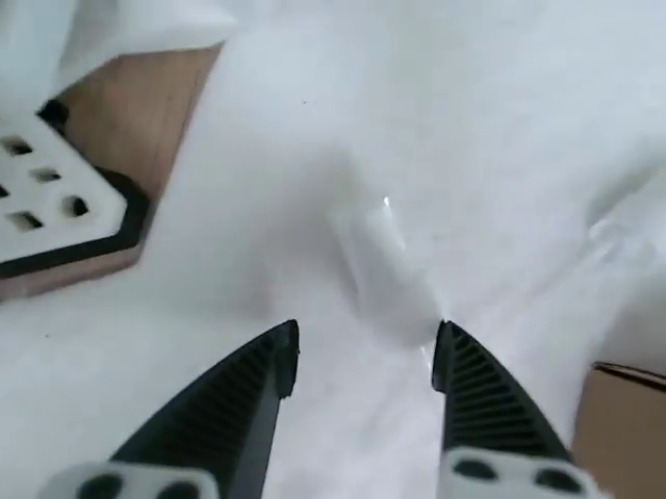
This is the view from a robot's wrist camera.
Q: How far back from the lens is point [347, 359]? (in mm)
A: Approximately 164 mm.
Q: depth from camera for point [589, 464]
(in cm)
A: Approximately 17.5 cm.
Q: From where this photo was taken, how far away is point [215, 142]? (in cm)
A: Approximately 14.5 cm.
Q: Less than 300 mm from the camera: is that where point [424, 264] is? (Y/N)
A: Y.
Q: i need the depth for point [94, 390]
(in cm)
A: Approximately 14.9 cm.
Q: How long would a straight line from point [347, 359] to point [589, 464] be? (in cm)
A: Approximately 10.0 cm.
